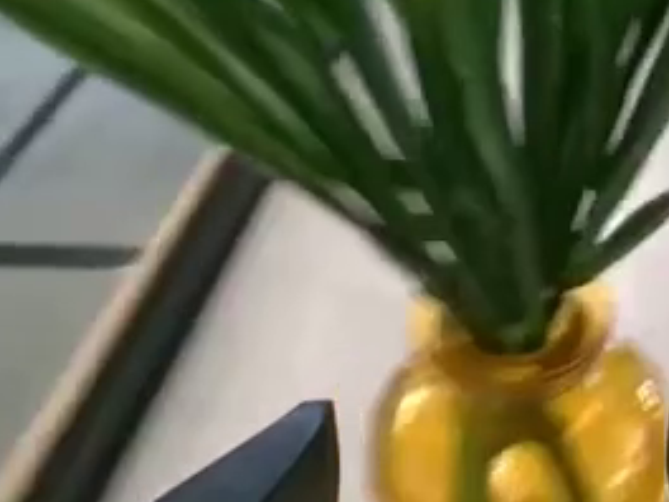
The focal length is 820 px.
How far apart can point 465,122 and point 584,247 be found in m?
0.026

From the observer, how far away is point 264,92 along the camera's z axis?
0.086m

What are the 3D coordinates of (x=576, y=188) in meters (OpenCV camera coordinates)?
(0.028, -0.007, 0.093)

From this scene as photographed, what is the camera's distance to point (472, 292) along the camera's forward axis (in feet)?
0.345

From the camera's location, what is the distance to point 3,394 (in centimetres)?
155.3

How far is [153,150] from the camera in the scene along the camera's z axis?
2055 millimetres

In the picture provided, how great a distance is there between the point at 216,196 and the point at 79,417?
12.3 cm

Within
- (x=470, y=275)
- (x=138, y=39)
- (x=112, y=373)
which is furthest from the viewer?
(x=112, y=373)

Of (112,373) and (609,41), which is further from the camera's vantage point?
(112,373)

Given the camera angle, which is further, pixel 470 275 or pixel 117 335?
pixel 117 335

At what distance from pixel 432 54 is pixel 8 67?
270.3 centimetres

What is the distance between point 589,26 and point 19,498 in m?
0.253

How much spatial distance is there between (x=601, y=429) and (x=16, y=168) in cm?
216.8

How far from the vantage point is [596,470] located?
5.02 inches

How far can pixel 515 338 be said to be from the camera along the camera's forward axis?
0.114 metres

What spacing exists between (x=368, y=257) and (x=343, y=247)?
0.045 feet

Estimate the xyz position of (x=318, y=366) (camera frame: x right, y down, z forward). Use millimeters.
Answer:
(-5, 43, 308)

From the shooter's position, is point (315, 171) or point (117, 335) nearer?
point (315, 171)

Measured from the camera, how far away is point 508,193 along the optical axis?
0.092m

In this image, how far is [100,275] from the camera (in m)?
1.752

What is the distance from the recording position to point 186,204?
1.241 ft

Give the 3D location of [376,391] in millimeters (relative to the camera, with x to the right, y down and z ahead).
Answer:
(16, 50, 293)

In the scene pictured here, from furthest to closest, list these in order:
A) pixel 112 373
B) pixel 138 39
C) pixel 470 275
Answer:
pixel 112 373
pixel 470 275
pixel 138 39
